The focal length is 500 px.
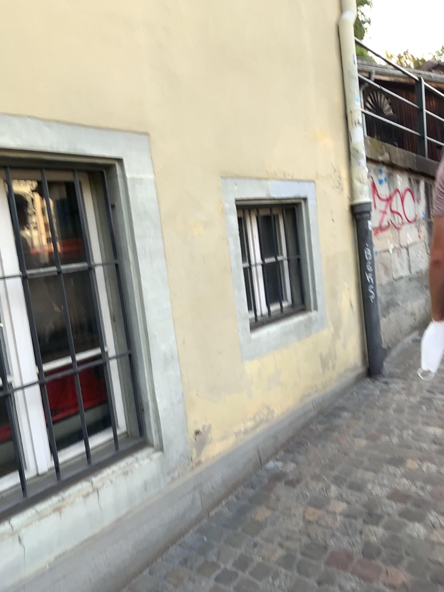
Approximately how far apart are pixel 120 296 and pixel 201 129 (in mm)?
972

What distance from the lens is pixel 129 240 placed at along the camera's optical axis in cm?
219

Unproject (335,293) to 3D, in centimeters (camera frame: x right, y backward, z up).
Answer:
(83, -365, 0)

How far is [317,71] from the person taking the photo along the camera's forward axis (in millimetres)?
3473

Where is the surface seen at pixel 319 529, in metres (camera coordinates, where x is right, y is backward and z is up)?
(0.44, -2.24, -1.07)

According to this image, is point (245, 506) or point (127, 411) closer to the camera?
point (127, 411)

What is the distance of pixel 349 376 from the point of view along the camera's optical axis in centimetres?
376

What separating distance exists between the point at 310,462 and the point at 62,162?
2043 millimetres

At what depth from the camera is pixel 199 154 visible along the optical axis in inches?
99.9

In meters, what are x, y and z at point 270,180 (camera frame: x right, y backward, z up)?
(0.29, -3.03, 0.70)

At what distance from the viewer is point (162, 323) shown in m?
2.32

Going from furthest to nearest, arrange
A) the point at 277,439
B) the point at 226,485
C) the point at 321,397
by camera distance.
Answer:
1. the point at 321,397
2. the point at 277,439
3. the point at 226,485

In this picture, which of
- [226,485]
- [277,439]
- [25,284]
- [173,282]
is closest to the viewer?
[25,284]

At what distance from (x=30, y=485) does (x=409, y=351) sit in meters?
3.60

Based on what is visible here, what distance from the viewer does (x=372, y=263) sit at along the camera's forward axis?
3947 mm

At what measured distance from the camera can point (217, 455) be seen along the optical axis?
258cm

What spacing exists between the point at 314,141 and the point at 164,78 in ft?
4.68

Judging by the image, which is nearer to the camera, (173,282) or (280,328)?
(173,282)

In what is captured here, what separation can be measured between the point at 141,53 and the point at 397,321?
134 inches

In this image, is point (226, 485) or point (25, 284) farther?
point (226, 485)

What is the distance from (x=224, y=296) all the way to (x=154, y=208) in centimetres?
63

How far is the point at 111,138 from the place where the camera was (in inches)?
82.8

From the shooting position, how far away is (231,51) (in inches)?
109
